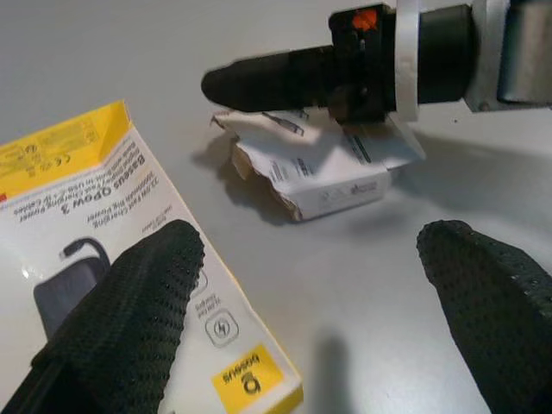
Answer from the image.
If you measured straight from the white box at (336, 172) to the carton at (86, 182) with a ruler, what would you get, in millimeters? Leave out the unit.
136
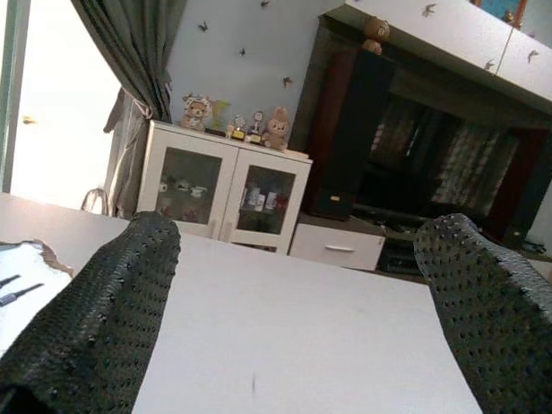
If you measured straight from the surface at (463, 267) to the surface at (151, 159) with a ruler, what would you get, in millimeters? Leave out the unit.
1241
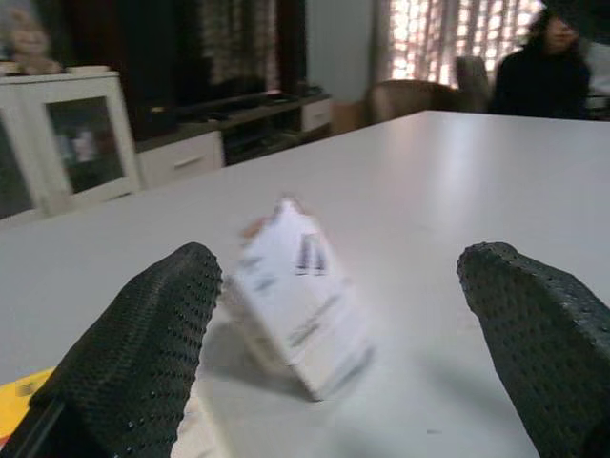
If you measured straight from the carton at (300, 301) to the surface at (150, 317) with a ruler, what would you get, in millimeters? Leave out the unit.
190
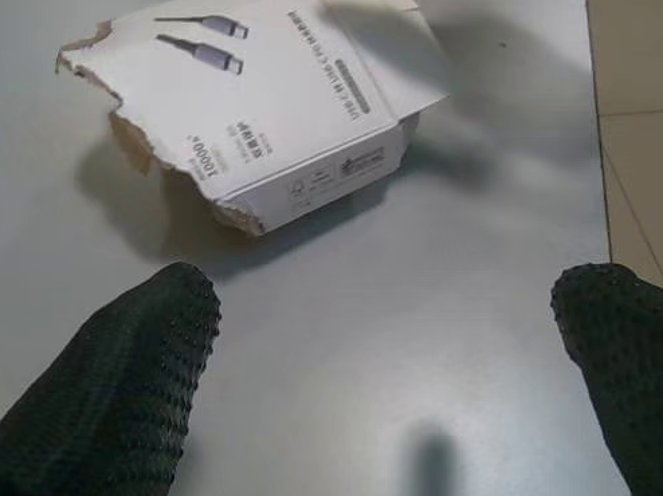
If you measured straight from the surface at (54, 412) to the box at (258, 97) with a ruler, what would you get, in millimeters? Leave out the unit.
132
